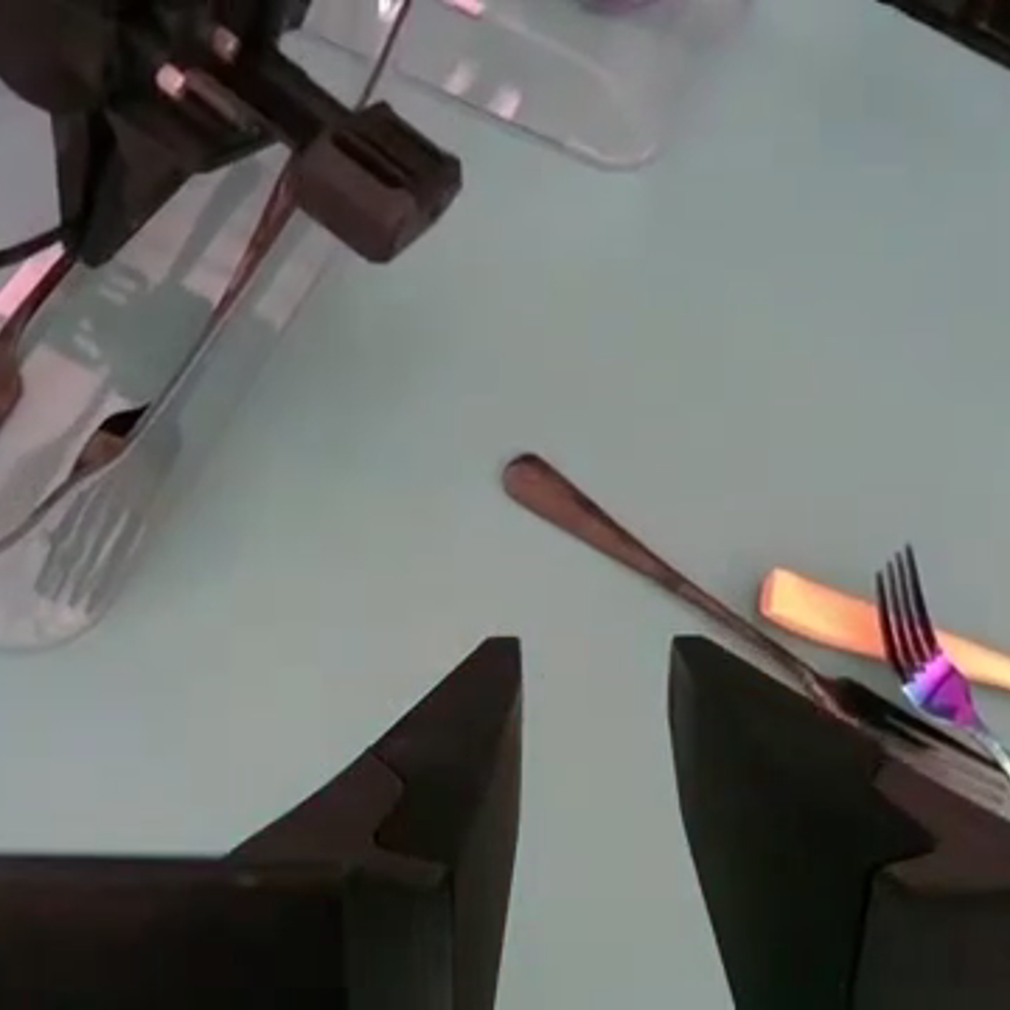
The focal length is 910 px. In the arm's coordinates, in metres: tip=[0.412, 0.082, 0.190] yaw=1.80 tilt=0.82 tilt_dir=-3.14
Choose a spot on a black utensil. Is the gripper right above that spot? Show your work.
Black utensil: at (683, 573)
Where the gripper would land: (399, 839)
Error right in the image ~ 0.101 m
Error up in the image ~ 0.095 m
Image right, in the arm's axes = (cos(yaw), sin(yaw)) = (cos(1.80), sin(1.80)) = (-0.227, 0.974)
Image up, in the arm's axes = (-sin(yaw), cos(yaw)) = (-0.974, -0.227)
Move = error right * image right + error up * image up = 0.101 * (-0.227, 0.974) + 0.095 * (-0.974, -0.227) = (-0.115, 0.077) m
New position = tip + move = (0.412, 0.082) + (-0.115, 0.077) = (0.297, 0.159) m
Distance to move = sqrt((-0.115)**2 + 0.077**2) = 0.138 m
Lined up (within 0.02 m)? 0.138 >= 0.02, so no
